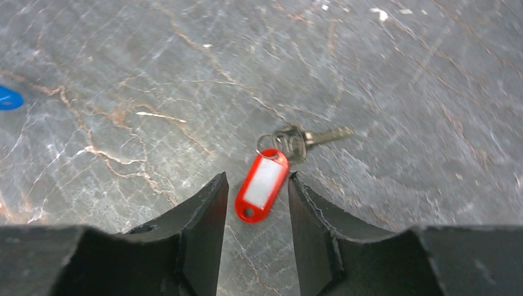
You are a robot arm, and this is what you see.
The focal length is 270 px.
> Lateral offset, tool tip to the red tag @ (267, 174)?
The horizontal offset in the image from the tool tip to the red tag @ (267, 174) is 0.6 cm to the right.
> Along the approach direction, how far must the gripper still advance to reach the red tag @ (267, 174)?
Depth-wise, along the approach, the red tag @ (267, 174) lies in front of the fingers by 1.0 cm.
